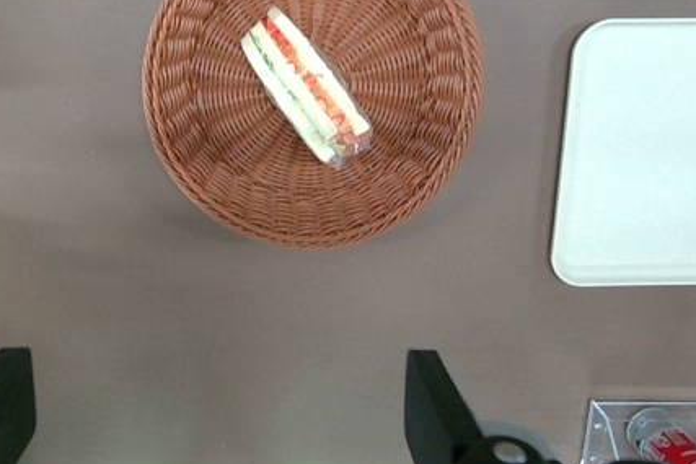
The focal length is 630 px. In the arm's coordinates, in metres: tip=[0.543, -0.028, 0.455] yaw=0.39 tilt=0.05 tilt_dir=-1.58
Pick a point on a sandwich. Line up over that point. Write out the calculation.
Sandwich: pixel (303, 83)
Spot straight below the gripper: (265, 113)
Error right in the picture: about 0.033 m
Error up in the picture: about 0.037 m
Picture right, in the arm's axes = (cos(yaw), sin(yaw)) = (cos(0.39), sin(0.39)) = (0.925, 0.380)
Picture up, in the arm's axes = (-sin(yaw), cos(yaw)) = (-0.380, 0.925)
Move = error right * picture right + error up * picture up = 0.033 * (0.925, 0.380) + 0.037 * (-0.380, 0.925) = (0.016, 0.047) m
Goal = tip + move = (0.543, -0.028) + (0.016, 0.047) = (0.559, 0.019) m
Length of the move = sqrt(0.016^2 + 0.047^2) = 0.050 m
Lined up to begin with (within 0.02 m)? 0.050 >= 0.02, so no
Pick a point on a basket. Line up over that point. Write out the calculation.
Basket: pixel (204, 150)
Spot straight below the gripper: (265, 113)
Error right in the picture: about -0.057 m
Error up in the picture: about -0.034 m
Picture right, in the arm's axes = (cos(yaw), sin(yaw)) = (cos(0.39), sin(0.39)) = (0.925, 0.380)
Picture up, in the arm's axes = (-sin(yaw), cos(yaw)) = (-0.380, 0.925)
Move = error right * picture right + error up * picture up = -0.057 * (0.925, 0.380) + (-0.034) * (-0.380, 0.925) = (-0.040, -0.053) m
Goal = tip + move = (0.543, -0.028) + (-0.040, -0.053) = (0.503, -0.081) m
Length of the move = sqrt((-0.040)^2 + (-0.053)^2) = 0.066 m
Lined up to begin with (within 0.02 m)? 0.066 >= 0.02, so no
